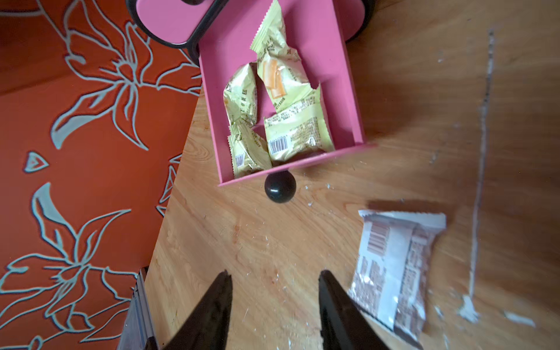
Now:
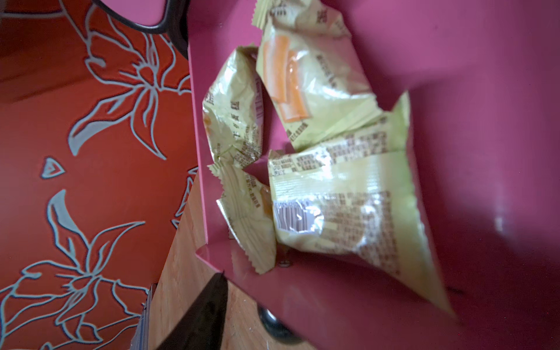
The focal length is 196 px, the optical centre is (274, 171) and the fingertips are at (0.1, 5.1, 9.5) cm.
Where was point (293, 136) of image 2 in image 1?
[277, 105]
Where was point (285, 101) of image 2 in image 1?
[274, 88]
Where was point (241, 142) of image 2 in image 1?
[245, 114]
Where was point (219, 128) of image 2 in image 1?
[232, 106]
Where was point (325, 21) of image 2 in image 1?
[290, 53]
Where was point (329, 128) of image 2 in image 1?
[294, 99]
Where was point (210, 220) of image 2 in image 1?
[223, 168]
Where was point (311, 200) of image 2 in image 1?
[288, 133]
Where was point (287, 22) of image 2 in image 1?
[274, 53]
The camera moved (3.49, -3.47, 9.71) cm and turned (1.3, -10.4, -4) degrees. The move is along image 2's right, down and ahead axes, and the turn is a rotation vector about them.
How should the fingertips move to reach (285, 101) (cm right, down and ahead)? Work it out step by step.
Same point in image 1: (274, 88)
Lens distortion: small
Corrected for the turn = (274, 88) rotated by (-1.3, 10.4, 4) degrees = (316, 93)
Parallax in x = 316 − 285 = 31 px
Pixels from centre = 316 − 274 = 42 px
Depth = (focal length × move right − pixels from centre × move ahead) / parallax = (196 × 3.49 − 42 × 9.71) / 31 = (684.04 − 407.82) / 31 = 276.22 / 31 = 8.9 cm
Right of the camera ≈ 0.5 cm
Down from the camera ≈ -2.9 cm
Offset = (right, down, depth) − fingertips = (0.5, -2.9, 8.9) − (0.1, 5.1, 9.5) = (0.4, -8.0, -0.6) cm
Between the fingers? no
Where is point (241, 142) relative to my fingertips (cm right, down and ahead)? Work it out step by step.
Same point in image 1: (245, 114)
Lens distortion: small
Corrected for the turn = (245, 114) rotated by (-1.3, 10.4, 4) degrees = (285, 119)
Parallax in x = 285 − 241 = 44 px
Pixels from centre = 285 − 274 = 11 px
Depth = (focal length × move right − pixels from centre × move ahead) / parallax = (196 × 3.49 − 11 × 9.71) / 44 = (684.04 − 106.81) / 44 = 577.23 / 44 = 13.1 cm
Right of the camera = (x − centre x) × depth / focal length = (241 − 274) × 13.1 / 196 = -2.2 cm
Down from the camera = (y − centre y) × depth / focal length = (142 − 171) × 13.1 / 196 = -1.9 cm
Offset = (right, down, depth) − fingertips = (-2.2, -1.9, 13.1) − (0.1, 5.1, 9.5) = (-2.3, -7.0, 3.6) cm
Between the fingers? no
